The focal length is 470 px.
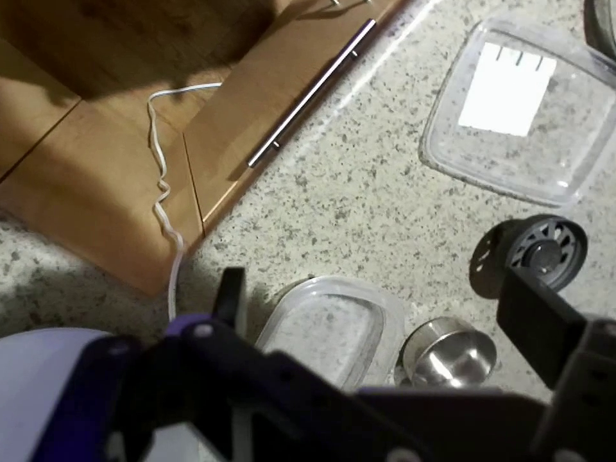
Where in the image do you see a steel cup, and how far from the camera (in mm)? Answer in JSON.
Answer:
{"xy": [450, 353], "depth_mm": 574}

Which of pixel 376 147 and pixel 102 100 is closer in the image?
pixel 376 147

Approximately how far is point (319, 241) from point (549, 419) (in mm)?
422

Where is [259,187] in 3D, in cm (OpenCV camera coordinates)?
(-4.8, -4.3, 46.2)

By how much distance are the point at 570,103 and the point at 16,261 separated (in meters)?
0.581

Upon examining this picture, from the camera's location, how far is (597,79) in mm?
519

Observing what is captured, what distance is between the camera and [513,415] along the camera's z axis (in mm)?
92

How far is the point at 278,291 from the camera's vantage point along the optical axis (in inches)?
20.04

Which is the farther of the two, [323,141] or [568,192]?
[568,192]

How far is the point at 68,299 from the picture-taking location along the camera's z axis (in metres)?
0.445

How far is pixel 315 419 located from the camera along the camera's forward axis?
0.262 ft

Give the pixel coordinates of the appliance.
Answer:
(9, 384)

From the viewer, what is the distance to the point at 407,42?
1.459 ft

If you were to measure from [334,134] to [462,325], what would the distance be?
0.294 metres

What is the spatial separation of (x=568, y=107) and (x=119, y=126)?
40.71 inches

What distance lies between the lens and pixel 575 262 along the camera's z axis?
1.933ft

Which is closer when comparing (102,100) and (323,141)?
(323,141)

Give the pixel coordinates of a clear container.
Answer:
(325, 328)

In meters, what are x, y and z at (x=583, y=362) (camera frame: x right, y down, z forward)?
(0.056, 0.027, 0.099)

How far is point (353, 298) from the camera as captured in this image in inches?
21.32
